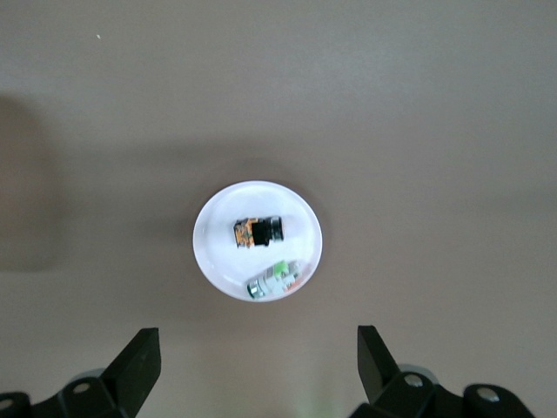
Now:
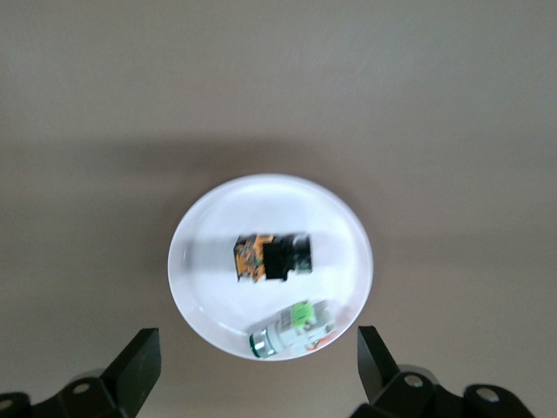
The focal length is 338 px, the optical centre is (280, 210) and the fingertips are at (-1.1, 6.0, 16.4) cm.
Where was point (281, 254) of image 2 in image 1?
[263, 229]
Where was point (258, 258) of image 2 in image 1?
[249, 232]
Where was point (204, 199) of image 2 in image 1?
[215, 197]
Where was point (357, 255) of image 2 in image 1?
[313, 230]
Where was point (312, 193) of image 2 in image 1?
[282, 191]
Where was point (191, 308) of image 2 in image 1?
[208, 268]
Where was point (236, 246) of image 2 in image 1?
[235, 226]
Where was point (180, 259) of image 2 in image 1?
[200, 236]
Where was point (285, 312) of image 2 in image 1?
[270, 268]
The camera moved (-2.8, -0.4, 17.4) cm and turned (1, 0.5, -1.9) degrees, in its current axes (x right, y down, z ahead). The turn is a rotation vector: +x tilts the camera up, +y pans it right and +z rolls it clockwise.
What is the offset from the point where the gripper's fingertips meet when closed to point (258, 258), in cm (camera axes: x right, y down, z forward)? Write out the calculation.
Match in image 1: (249, 232)
Lens distortion: small
Corrected for the turn = (249, 232) rotated by (-1, -0.5, 1.9) degrees = (245, 237)
Disparity in y = 237 − 258 = -21 px
Pixels from centre = 237 − 210 = 27 px
Depth = (focal length × move down − pixels from centre × move ahead) ÷ disparity = (338 × (-0.4) − 27 × 17.4) ÷ (-21) = (-135.2 − 469.8) ÷ (-21) = -605 ÷ (-21) = 28.8 cm
Right of the camera = (x − centre x) × depth ÷ focal length = (258 − 280) × 28.8 ÷ 338 = -1.9 cm
Down from the camera = (y − centre y) × depth ÷ focal length = (258 − 210) × 28.8 ÷ 338 = 4.1 cm
From the fingertips = (right, down, depth) − fingertips = (-1.9, 4.1, 28.8) − (-1.1, 6.0, 16.4) = (-0.8, -1.9, 12.4) cm
Between the fingers? no
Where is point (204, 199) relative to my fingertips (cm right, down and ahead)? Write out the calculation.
Match in image 1: (215, 197)
Lens distortion: small
Corrected for the turn = (215, 197) rotated by (-1, -0.5, 1.9) degrees = (212, 201)
Disparity in x = 212 − 204 = 8 px, too small to triangulate
Estimated depth ≈ 28.7 cm
Right of the camera = (x − centre x) × depth ÷ focal length = (204 − 280) × 28.7 ÷ 338 = -6.5 cm
Down from the camera = (y − centre y) × depth ÷ focal length = (199 − 210) × 28.7 ÷ 338 = -0.9 cm
From the fingertips = (right, down, depth) − fingertips = (-6.5, -0.9, 28.7) − (-1.1, 6.0, 16.4) = (-5.4, -6.9, 12.3) cm
Between the fingers? no
